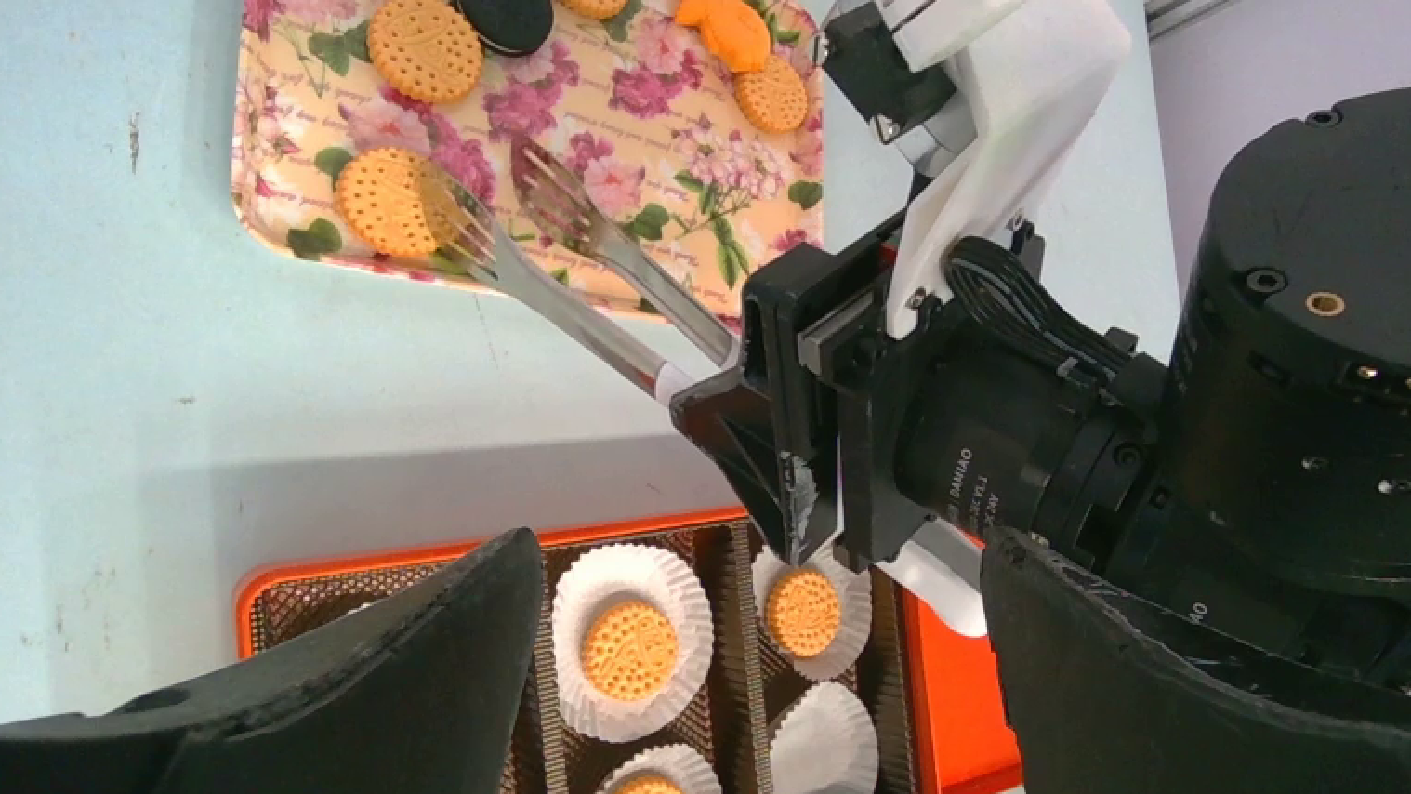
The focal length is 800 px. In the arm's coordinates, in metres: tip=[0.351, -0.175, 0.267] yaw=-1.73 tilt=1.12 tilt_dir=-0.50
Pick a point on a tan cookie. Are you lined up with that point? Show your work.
Tan cookie: pixel (391, 201)
Where the gripper would land, going straight down: (436, 549)
Error right in the image ≈ -0.030 m
Error up in the image ≈ 0.151 m
Image right, in the arm's axes = (cos(yaw), sin(yaw)) = (cos(-1.73), sin(-1.73)) = (-0.159, -0.987)
Image up, in the arm's axes = (-sin(yaw), cos(yaw)) = (0.987, -0.159)
Move = error right · image right + error up · image up = -0.030 · (-0.159, -0.987) + 0.151 · (0.987, -0.159) = (0.154, 0.006) m
Target = tip + move = (0.351, -0.175) + (0.154, 0.006) = (0.505, -0.169) m
Length of the move = √(0.154² + 0.006²) = 0.154 m
Lined up (within 0.02 m)? 0.154 ≥ 0.02, so no
